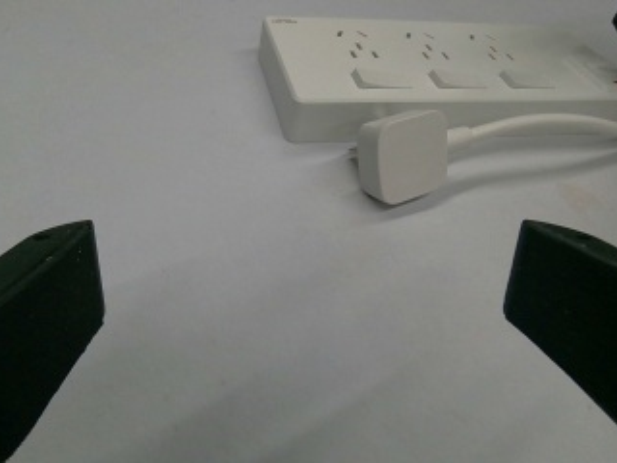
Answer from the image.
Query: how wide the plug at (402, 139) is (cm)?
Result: 3.9 centimetres
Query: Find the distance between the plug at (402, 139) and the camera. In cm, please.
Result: 17.2 centimetres
